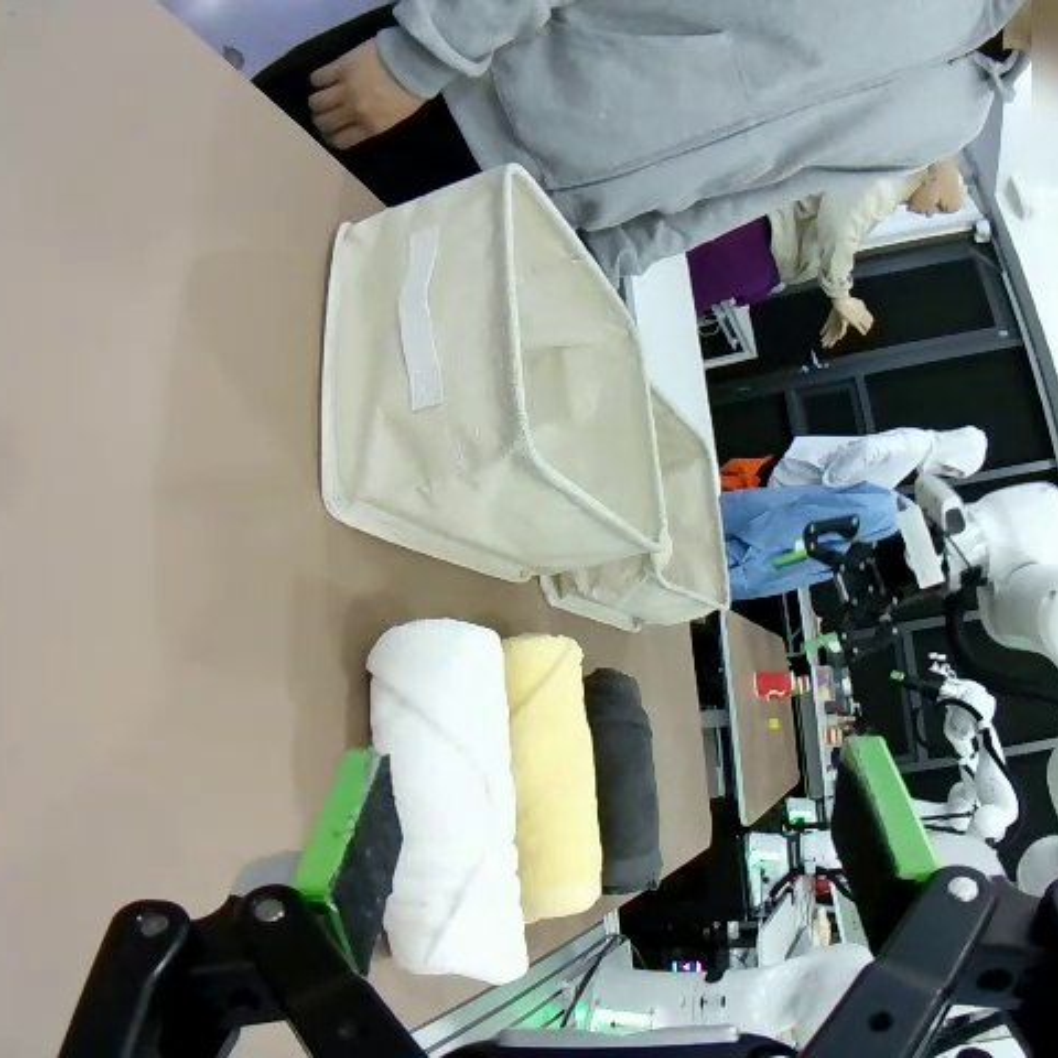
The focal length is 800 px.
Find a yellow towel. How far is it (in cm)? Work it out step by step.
Pixel: (554, 772)
Edges: (544, 636), (563, 916)
Span in the image = sqrt((563 - 544)^2 + (916 - 636)^2) = 281 px
True span ≈ 20.8 cm
Distance = focal length * true span / span in the image = 800 * 20.8 / 281 = 59.2 cm
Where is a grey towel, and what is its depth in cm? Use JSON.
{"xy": [629, 810], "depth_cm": 68.8}
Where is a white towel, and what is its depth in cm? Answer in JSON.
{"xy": [437, 671], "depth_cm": 44.1}
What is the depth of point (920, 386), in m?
4.113
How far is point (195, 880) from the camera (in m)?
0.309
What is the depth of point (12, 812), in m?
0.230
